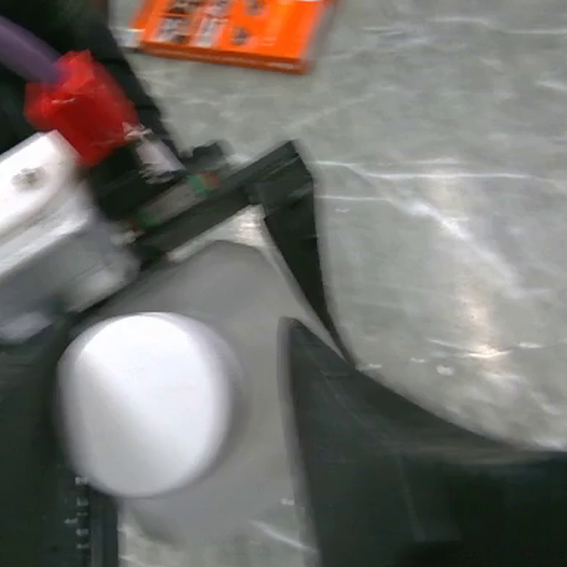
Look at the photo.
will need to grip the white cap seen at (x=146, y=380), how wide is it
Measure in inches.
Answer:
approximately 1.5 in
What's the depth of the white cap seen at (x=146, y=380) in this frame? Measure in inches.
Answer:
approximately 4.8 in
